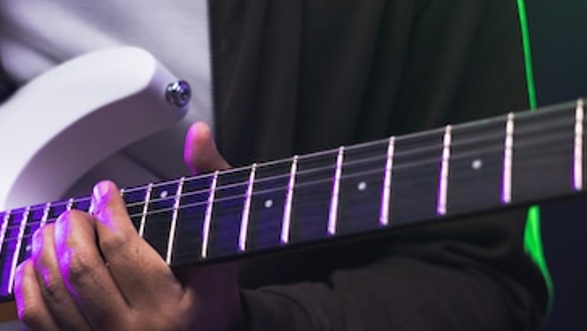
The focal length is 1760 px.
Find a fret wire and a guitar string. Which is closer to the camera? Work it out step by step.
Fret wire: pixel (508, 162), depth ≈ 94.7 cm
Guitar string: pixel (278, 180), depth ≈ 104.4 cm
Compare the depths: 94.7 < 104.4
Answer: fret wire
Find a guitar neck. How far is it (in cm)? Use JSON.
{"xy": [231, 210], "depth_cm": 105.4}
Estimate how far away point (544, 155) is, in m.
0.936
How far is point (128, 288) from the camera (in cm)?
106.6
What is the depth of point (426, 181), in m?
0.975
